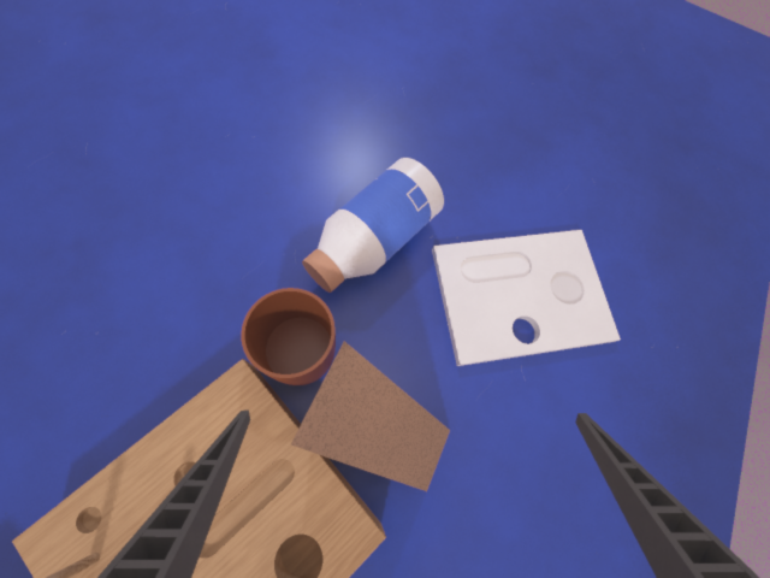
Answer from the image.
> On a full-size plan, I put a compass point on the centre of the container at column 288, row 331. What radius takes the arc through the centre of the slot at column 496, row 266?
17 cm
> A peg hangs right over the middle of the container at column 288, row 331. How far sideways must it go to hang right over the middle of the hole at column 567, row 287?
22 cm
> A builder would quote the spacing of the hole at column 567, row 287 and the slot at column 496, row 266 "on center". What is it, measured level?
6 cm
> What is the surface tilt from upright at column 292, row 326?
89 degrees
